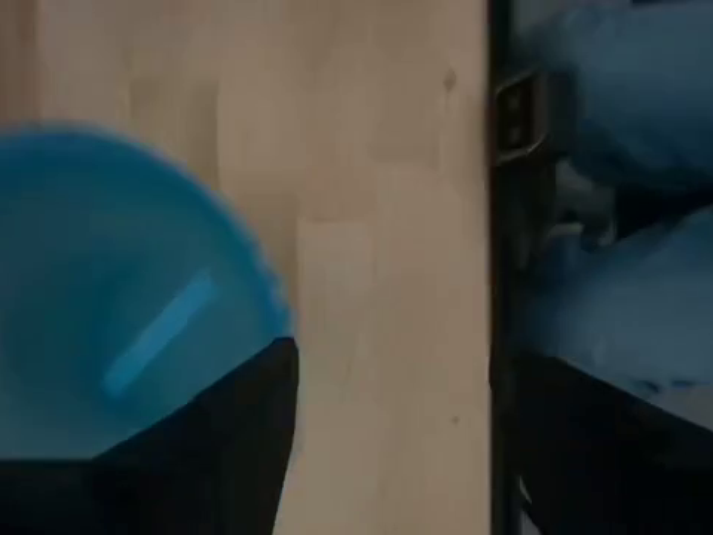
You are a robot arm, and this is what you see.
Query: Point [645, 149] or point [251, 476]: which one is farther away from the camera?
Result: Point [645, 149]
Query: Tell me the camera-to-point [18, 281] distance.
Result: 21.6 cm
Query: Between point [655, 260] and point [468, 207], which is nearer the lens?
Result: Point [468, 207]
